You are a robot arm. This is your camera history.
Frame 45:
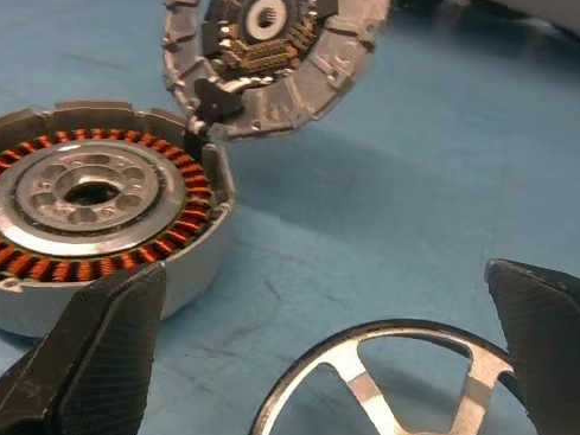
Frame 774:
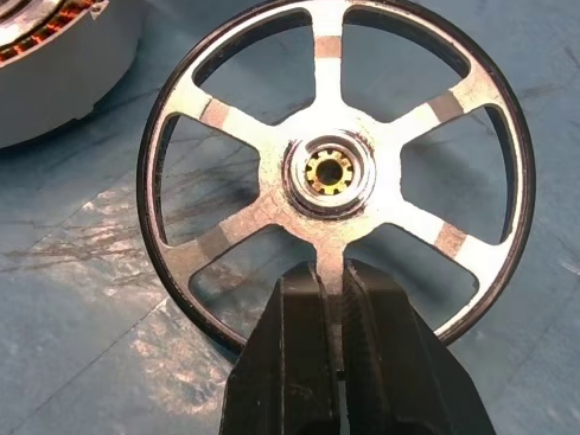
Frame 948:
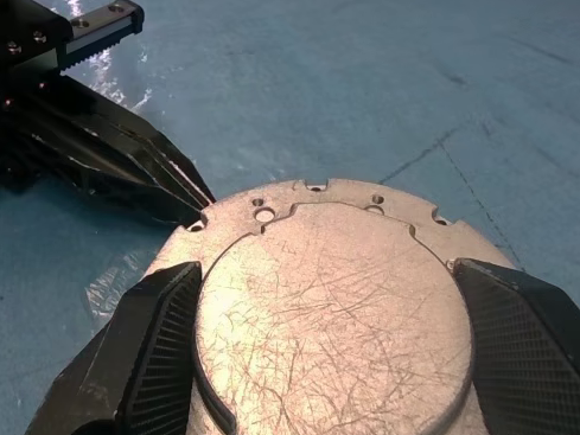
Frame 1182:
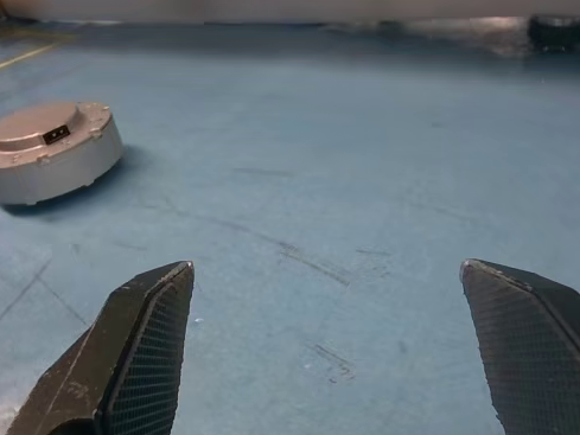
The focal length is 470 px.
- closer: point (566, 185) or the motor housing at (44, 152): point (566, 185)
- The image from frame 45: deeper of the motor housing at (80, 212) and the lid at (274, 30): lid
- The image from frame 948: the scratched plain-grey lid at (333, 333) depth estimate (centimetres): 9.0
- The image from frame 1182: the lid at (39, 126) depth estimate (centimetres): 28.2
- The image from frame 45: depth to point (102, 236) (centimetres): 14.2
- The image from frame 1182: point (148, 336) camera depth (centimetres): 7.5
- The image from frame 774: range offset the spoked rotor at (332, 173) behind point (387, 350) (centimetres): 3.1
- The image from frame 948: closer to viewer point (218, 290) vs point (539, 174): point (218, 290)
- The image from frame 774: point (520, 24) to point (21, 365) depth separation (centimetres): 5.3
